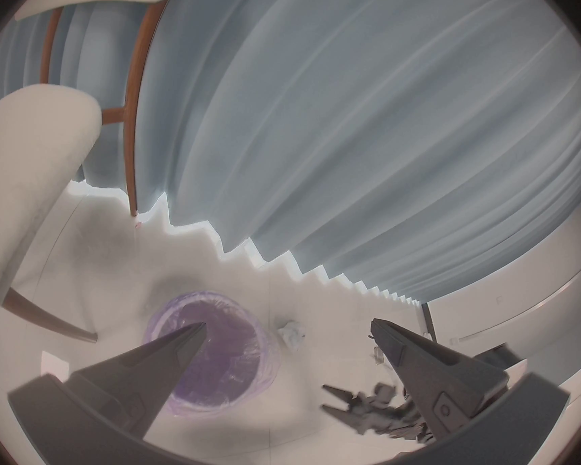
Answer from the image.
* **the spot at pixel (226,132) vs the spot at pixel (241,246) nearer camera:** the spot at pixel (226,132)
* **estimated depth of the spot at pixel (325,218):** 0.511 metres
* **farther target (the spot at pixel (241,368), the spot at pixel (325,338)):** the spot at pixel (325,338)
